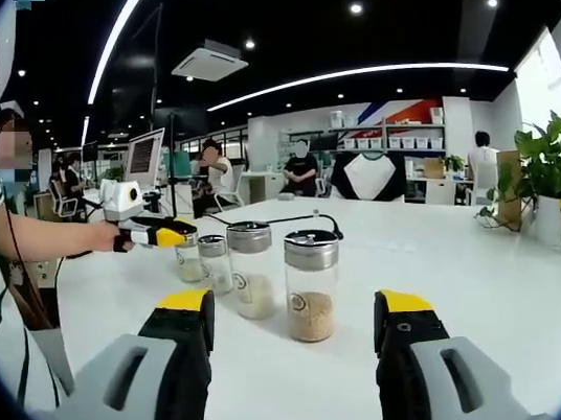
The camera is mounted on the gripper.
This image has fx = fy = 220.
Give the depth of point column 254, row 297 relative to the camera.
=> About 256 mm.
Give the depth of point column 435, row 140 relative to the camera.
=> About 3696 mm.
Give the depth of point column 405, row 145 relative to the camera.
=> About 4107 mm.
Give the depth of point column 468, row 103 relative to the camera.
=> About 3101 mm.
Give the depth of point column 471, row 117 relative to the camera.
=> About 3137 mm.
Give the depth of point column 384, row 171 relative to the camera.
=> About 1193 mm.
